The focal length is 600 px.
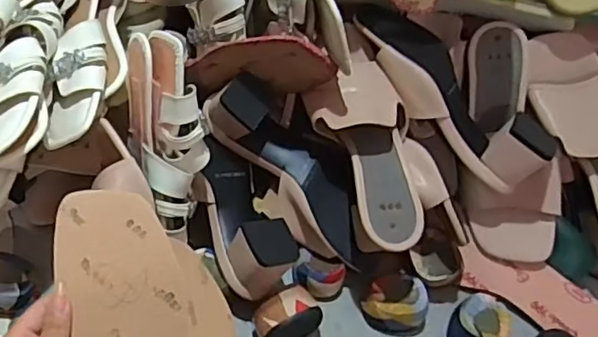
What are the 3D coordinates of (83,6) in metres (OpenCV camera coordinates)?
(-0.229, -0.172, 0.596)

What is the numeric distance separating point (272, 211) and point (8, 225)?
28.1 centimetres

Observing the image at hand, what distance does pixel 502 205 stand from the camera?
66.1cm

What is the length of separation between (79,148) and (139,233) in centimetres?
25.4

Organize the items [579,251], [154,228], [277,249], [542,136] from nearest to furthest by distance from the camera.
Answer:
[154,228], [277,249], [542,136], [579,251]

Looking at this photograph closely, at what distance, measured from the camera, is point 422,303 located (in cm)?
62.0

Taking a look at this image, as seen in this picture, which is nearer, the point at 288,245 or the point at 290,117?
the point at 288,245

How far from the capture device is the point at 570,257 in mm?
703

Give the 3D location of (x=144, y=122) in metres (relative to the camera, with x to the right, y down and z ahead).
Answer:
(-0.143, -0.042, 0.533)

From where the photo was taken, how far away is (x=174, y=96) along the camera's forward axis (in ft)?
1.636

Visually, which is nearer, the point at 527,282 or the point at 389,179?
the point at 389,179

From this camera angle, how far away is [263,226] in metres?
0.568

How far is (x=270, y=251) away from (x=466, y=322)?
0.682ft

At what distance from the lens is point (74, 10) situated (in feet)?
1.988

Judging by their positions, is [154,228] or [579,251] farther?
[579,251]

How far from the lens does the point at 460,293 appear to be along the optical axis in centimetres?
67.4

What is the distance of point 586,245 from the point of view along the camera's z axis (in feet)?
2.270

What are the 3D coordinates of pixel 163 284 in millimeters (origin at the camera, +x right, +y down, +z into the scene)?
(-93, 78, 404)

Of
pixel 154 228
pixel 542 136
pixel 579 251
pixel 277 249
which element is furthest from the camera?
pixel 579 251

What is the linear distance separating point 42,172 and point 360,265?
36.0 cm

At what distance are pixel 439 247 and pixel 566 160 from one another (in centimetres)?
17.0

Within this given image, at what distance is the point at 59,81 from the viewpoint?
1.719ft

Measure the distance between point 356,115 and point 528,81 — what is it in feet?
0.658
